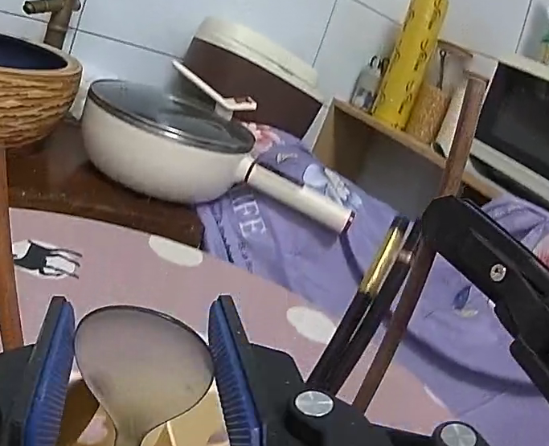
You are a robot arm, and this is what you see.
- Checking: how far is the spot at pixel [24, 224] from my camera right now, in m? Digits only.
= 0.520
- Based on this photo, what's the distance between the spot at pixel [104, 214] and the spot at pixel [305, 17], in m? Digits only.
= 0.785
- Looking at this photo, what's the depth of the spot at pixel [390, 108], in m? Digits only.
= 1.198
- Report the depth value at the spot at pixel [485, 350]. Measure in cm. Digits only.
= 71.5
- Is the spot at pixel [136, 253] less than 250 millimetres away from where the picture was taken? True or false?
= False
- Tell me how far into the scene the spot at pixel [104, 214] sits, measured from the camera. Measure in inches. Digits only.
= 25.6
